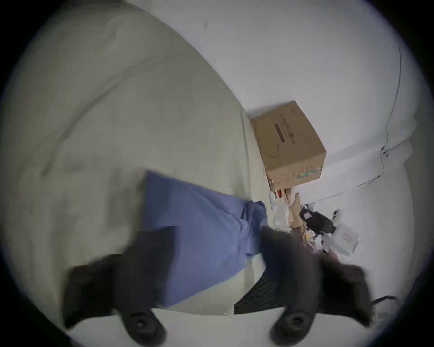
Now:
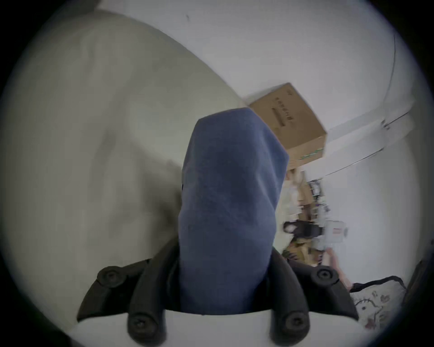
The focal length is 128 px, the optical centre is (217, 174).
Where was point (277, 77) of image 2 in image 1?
[283, 94]
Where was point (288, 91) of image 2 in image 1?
[292, 108]
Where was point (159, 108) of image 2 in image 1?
[163, 88]
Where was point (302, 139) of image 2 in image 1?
[301, 157]
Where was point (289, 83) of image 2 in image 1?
[294, 101]
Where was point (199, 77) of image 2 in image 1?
[208, 79]
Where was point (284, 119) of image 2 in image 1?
[285, 135]
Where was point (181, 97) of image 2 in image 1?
[187, 88]
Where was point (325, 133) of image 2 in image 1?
[325, 151]
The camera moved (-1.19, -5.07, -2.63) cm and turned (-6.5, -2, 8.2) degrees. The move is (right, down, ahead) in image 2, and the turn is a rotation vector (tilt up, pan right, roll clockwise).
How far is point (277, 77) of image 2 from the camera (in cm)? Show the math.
Match in image 1: (283, 94)
Lens distortion: too large to triangulate
Depth by eye ~ 80.8 cm
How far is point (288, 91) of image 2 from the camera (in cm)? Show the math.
Match in image 1: (292, 108)
Lens distortion: too large to triangulate
Depth by eye ~ 89.3 cm
